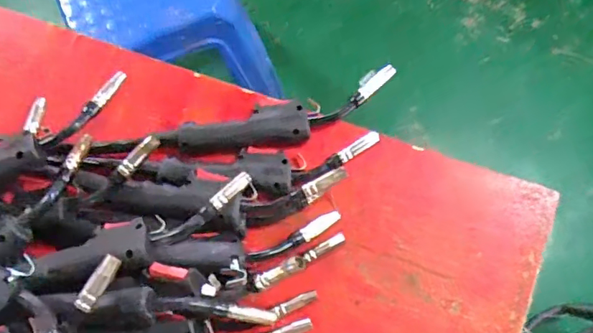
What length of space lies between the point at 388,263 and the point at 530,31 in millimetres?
1086

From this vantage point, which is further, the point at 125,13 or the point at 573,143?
the point at 573,143

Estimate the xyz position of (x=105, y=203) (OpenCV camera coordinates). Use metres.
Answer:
(-0.214, 0.041, 0.558)

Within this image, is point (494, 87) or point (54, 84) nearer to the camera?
point (54, 84)

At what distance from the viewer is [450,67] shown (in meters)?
1.482

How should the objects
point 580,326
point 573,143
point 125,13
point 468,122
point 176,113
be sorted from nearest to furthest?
point 176,113, point 125,13, point 580,326, point 573,143, point 468,122

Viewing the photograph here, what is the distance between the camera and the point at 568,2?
1458mm

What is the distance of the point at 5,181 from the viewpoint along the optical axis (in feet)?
1.860

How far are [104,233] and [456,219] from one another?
0.390m

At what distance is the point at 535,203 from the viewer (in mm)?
575

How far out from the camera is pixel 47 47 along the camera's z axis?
652 mm

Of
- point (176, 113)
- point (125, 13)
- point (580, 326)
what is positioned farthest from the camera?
point (580, 326)

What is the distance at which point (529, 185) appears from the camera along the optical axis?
0.578 metres

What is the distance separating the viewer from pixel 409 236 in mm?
576

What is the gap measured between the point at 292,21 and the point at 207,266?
3.668 feet

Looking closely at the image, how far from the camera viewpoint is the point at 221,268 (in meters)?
0.524

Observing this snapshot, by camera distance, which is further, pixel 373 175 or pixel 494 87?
pixel 494 87

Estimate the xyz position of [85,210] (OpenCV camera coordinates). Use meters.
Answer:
(-0.235, 0.049, 0.556)

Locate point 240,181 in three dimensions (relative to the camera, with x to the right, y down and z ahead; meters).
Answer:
(-0.059, 0.015, 0.526)

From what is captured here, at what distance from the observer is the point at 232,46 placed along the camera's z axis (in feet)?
3.303

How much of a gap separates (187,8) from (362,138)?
52.0 cm

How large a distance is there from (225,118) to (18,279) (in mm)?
276

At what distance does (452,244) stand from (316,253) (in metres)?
0.158
